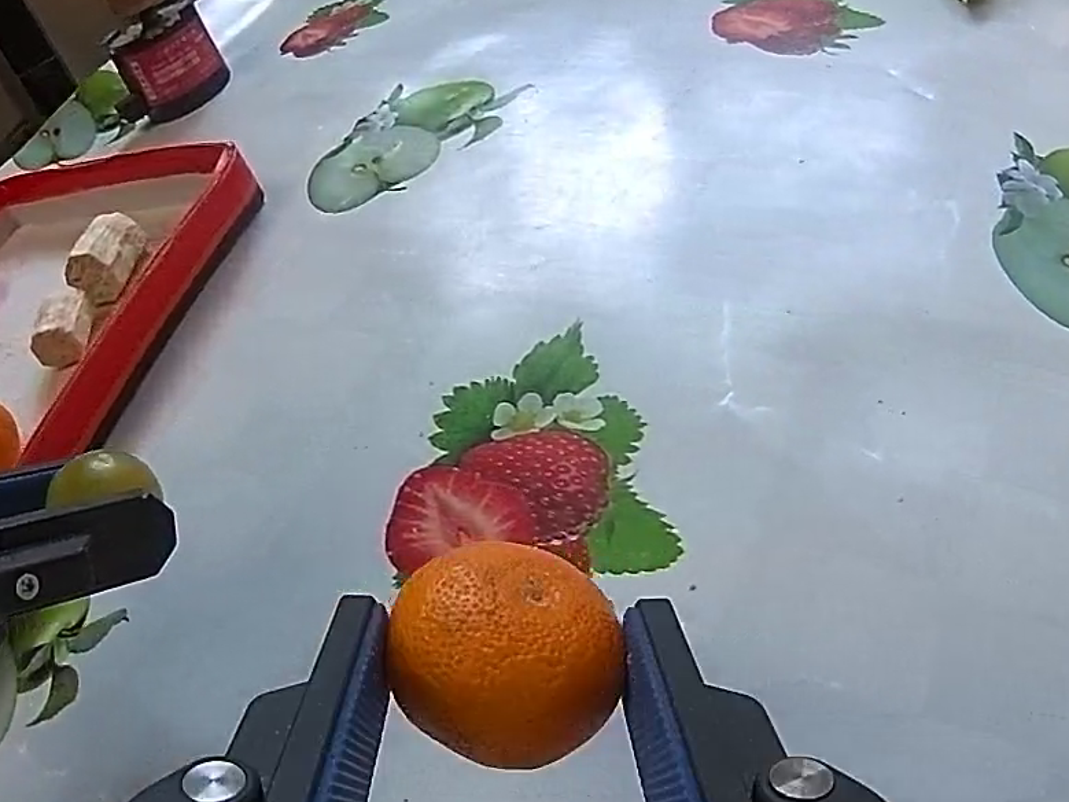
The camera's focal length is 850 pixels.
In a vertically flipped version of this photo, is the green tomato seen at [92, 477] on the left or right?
left
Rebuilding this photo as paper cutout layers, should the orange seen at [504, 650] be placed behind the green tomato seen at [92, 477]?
no
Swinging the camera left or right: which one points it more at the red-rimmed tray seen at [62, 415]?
left
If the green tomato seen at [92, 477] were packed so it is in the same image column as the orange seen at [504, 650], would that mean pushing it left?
no
